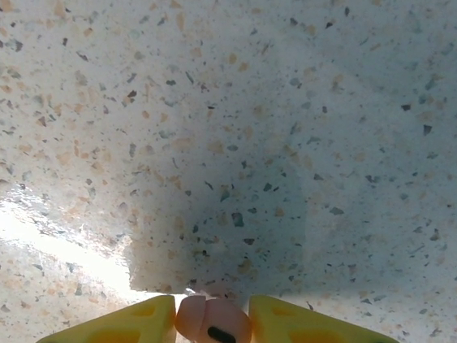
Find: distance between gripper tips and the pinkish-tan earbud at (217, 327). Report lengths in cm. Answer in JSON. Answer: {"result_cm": 1.0}
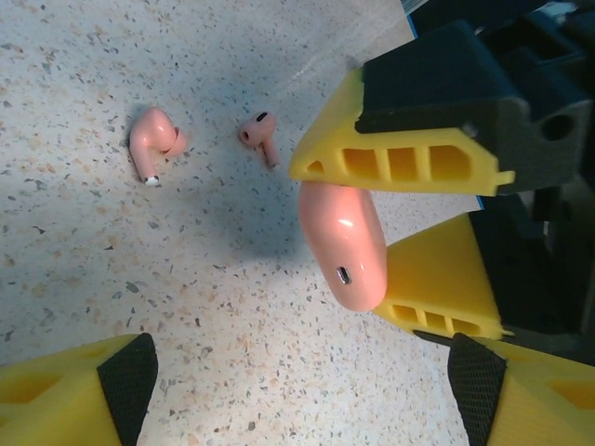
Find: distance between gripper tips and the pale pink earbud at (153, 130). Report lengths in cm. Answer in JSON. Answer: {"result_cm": 10.5}
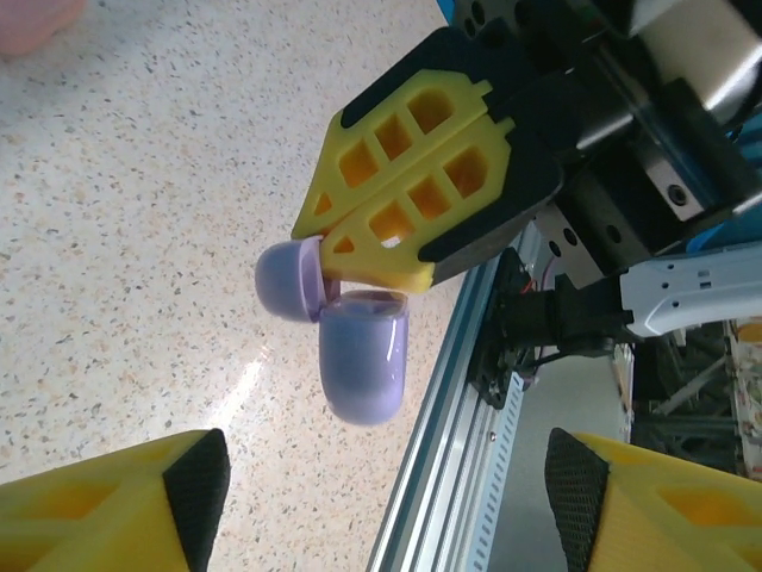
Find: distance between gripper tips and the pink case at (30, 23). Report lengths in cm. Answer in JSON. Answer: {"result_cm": 24.5}
